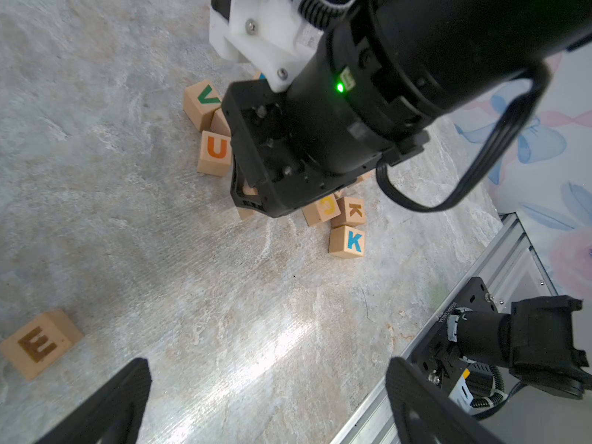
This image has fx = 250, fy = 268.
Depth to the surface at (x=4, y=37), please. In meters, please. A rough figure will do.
0.19 meters
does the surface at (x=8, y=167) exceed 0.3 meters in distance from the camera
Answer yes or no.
no
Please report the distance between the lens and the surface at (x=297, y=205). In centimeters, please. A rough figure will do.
13 centimeters
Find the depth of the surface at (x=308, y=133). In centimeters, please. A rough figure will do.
13 centimeters
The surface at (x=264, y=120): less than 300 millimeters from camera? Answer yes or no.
yes
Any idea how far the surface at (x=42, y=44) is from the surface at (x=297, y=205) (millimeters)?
286 millimeters
